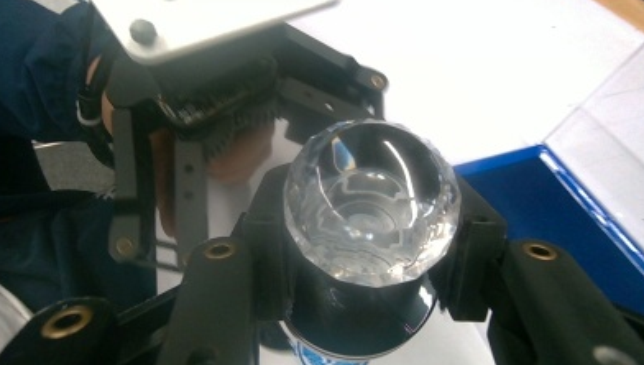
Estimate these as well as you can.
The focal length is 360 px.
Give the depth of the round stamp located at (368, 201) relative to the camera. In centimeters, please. approx. 8.6cm
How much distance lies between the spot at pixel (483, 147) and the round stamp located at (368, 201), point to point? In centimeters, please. approx. 22.4cm
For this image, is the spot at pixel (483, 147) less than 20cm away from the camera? no
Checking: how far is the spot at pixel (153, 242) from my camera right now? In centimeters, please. approx. 12.6cm
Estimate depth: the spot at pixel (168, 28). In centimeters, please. approx. 8.4cm
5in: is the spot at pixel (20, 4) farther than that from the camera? yes
